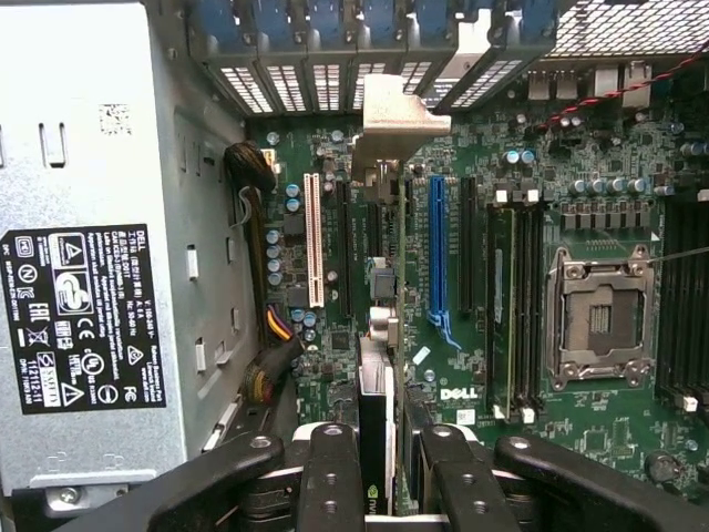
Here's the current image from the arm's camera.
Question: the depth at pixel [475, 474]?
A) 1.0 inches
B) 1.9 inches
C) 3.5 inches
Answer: C

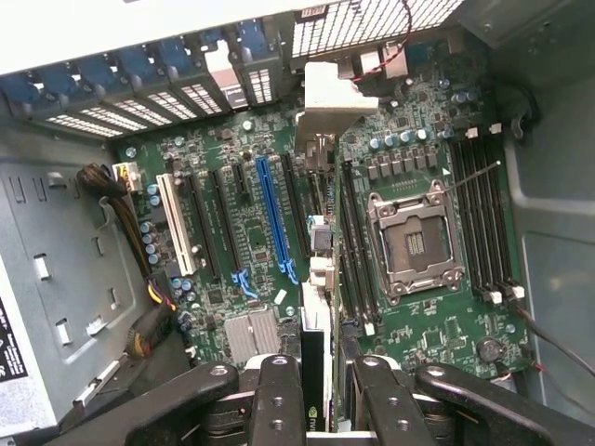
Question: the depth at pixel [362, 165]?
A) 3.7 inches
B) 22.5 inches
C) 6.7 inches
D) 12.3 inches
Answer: D

